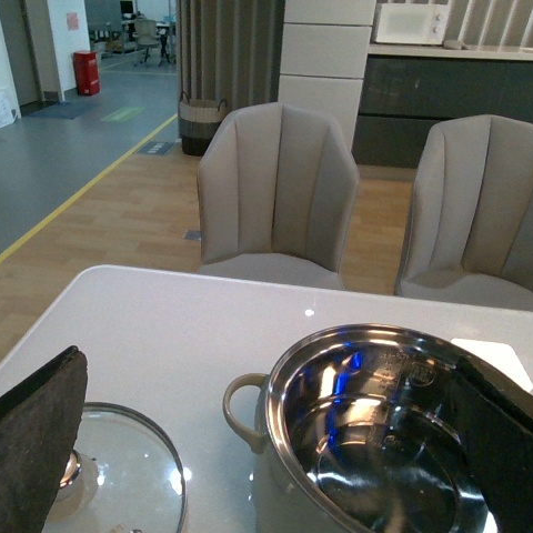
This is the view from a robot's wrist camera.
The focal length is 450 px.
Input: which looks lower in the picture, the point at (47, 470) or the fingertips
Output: The point at (47, 470).
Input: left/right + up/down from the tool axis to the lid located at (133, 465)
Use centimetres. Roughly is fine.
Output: 11cm left, then 36cm down.
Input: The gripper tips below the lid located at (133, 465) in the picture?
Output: No.
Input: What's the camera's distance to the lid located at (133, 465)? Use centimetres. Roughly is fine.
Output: 48cm.
